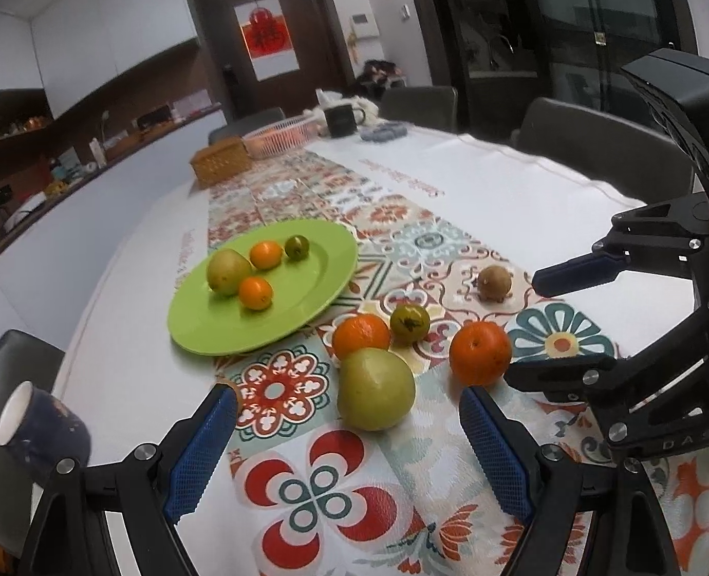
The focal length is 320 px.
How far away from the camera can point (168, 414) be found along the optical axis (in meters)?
0.224

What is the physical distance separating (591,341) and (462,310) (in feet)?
0.365

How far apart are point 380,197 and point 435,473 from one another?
38.5 cm

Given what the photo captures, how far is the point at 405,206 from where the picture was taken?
41.0cm

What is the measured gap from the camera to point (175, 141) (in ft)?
4.977

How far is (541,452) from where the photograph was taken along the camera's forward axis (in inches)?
2.72

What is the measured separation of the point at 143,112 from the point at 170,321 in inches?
82.31

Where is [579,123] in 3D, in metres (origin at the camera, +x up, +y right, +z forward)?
(0.304, 0.408, 0.407)

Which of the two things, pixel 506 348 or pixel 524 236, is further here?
pixel 524 236

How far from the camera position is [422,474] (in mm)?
156

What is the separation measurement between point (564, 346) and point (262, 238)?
358 mm

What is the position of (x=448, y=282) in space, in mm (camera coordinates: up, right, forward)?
(5, 85, 276)

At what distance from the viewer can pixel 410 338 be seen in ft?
0.731

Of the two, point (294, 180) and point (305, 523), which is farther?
point (294, 180)

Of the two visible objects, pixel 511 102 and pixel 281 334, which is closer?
pixel 281 334

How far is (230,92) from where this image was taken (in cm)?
184.3

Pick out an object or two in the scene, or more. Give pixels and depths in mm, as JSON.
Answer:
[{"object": "tiled runner", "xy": [301, 499], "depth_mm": 156}, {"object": "pear", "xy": [375, 389], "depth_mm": 161}]

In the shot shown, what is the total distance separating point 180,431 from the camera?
0.078 metres
